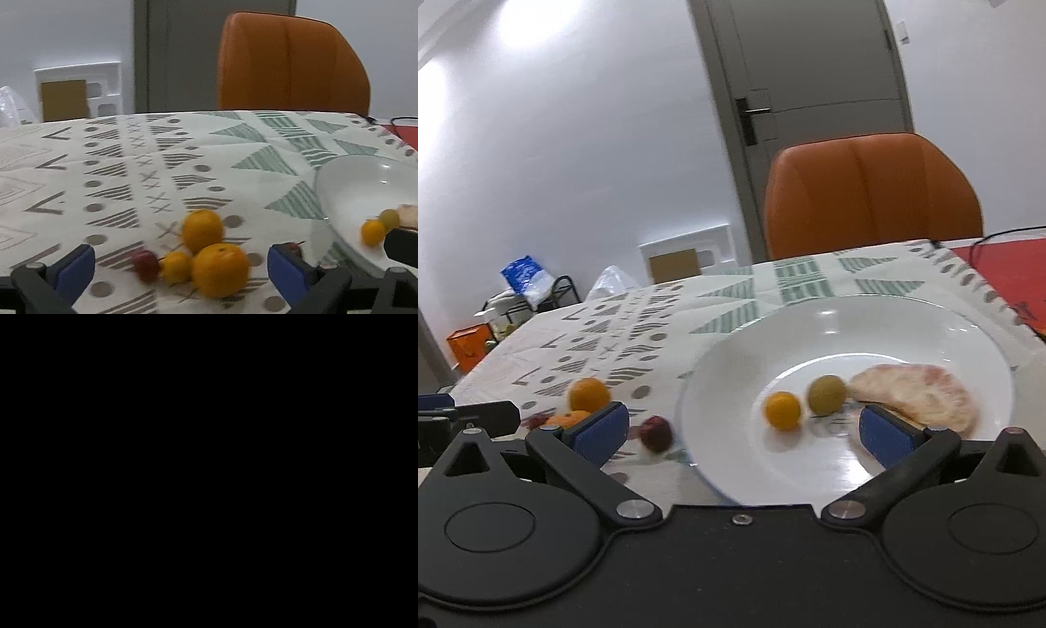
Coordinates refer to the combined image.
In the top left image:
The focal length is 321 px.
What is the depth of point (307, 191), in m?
0.338
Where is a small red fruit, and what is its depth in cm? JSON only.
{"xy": [144, 264], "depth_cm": 23.2}
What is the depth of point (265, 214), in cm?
30.3
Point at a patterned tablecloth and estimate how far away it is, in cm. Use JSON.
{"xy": [21, 186], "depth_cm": 33.1}
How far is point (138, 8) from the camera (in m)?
1.454
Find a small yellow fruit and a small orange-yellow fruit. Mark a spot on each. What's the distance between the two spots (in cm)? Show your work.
Small yellow fruit: pixel (176, 266), depth ~ 23.1 cm
Small orange-yellow fruit: pixel (373, 231), depth ~ 25.6 cm
Offset across the image ~ 18.1 cm
Depth offset = 25.6 - 23.1 = 2.5 cm
Distance = sqrt(offset across the image**2 + depth offset**2) = sqrt(18.1**2 + 2.5**2) = 18.3 cm
